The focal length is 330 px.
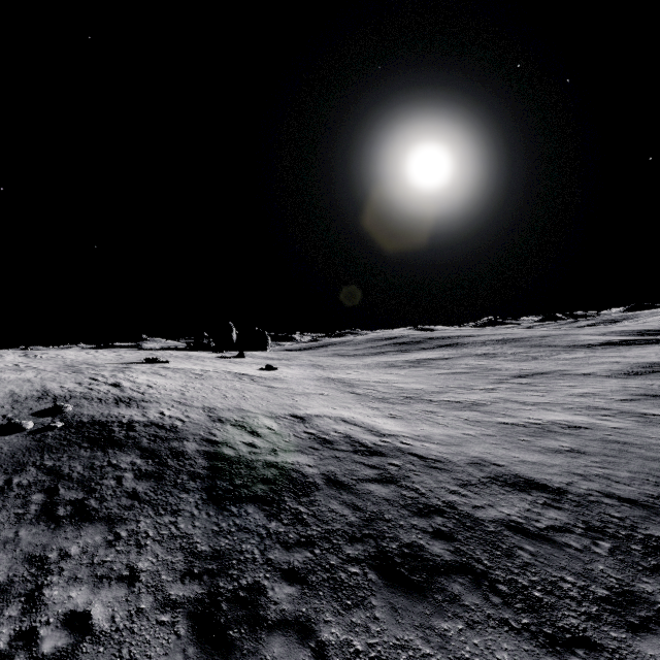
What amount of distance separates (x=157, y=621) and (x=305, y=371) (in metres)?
35.2

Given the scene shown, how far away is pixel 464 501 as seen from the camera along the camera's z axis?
34.7 ft

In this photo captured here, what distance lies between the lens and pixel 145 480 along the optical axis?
11125 mm

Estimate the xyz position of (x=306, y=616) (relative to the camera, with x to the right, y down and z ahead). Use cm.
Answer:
(-48, 586, 676)

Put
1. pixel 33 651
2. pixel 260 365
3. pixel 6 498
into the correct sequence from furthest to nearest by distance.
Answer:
pixel 260 365 > pixel 6 498 > pixel 33 651

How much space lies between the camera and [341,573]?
307 inches

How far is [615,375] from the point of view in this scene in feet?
96.3

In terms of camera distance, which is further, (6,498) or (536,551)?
(6,498)

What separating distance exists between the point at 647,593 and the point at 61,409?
2129cm

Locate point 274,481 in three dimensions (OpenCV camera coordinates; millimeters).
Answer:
(-1950, 5340, 11664)

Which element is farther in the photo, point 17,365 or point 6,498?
point 17,365

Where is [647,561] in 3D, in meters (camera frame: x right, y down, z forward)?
(7.70, 5.62, 8.01)

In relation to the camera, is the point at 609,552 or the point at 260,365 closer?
the point at 609,552

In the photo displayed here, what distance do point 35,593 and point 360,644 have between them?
6750mm

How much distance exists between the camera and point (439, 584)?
7.55 meters

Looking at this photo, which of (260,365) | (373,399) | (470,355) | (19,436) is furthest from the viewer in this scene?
(470,355)

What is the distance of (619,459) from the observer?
1320 centimetres

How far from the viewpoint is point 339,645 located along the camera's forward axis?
6215mm

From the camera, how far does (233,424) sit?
53.7 feet

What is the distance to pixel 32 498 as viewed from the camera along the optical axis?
31.9 feet

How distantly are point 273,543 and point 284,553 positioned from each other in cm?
43

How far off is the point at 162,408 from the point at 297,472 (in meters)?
9.17

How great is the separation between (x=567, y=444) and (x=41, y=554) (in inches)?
744
